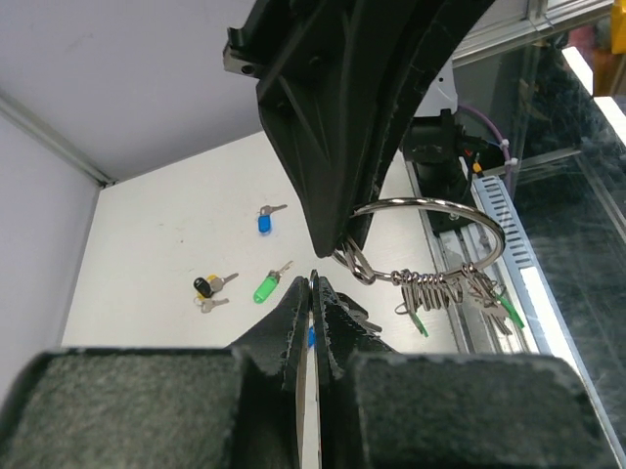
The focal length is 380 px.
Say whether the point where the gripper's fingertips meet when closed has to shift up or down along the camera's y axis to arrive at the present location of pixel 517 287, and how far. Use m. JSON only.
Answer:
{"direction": "down", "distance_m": 0.046}

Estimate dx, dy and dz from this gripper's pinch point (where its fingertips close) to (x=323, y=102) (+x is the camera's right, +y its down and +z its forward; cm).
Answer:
(0.4, -7.4, 0.8)

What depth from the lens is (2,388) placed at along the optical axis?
0.64 m

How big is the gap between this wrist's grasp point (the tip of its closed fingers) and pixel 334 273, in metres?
0.45

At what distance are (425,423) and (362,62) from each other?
0.411 feet

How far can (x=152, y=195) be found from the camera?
2.773ft

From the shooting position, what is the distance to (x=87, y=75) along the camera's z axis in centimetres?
73.7

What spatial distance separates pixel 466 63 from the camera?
2.354 ft

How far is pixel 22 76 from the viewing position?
729 millimetres

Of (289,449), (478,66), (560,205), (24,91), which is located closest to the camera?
(289,449)

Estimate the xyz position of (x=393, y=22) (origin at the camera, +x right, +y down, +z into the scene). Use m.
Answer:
(0.027, -0.072, 0.126)

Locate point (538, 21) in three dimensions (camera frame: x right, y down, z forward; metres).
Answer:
(0.409, -0.394, 0.689)

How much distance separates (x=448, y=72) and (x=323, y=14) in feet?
1.29

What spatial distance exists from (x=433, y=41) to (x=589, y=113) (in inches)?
23.13

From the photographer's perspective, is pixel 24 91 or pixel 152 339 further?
pixel 24 91

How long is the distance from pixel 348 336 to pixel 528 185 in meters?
0.57

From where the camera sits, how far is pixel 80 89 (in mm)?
760

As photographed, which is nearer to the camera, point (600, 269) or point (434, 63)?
point (434, 63)

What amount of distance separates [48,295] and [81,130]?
1.204ft

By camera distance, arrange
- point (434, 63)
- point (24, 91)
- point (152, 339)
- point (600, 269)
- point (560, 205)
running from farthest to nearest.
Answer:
point (24, 91), point (152, 339), point (560, 205), point (600, 269), point (434, 63)

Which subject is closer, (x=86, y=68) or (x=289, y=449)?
(x=289, y=449)

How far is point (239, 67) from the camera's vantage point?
0.17 meters

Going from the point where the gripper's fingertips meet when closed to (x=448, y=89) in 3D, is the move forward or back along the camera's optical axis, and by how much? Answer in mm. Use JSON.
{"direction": "forward", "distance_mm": 325}

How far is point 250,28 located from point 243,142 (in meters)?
0.68

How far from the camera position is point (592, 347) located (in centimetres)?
43.6

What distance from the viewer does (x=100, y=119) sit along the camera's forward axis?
826 mm

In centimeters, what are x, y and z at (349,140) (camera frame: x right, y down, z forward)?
(1.4, -3.7, 14.3)
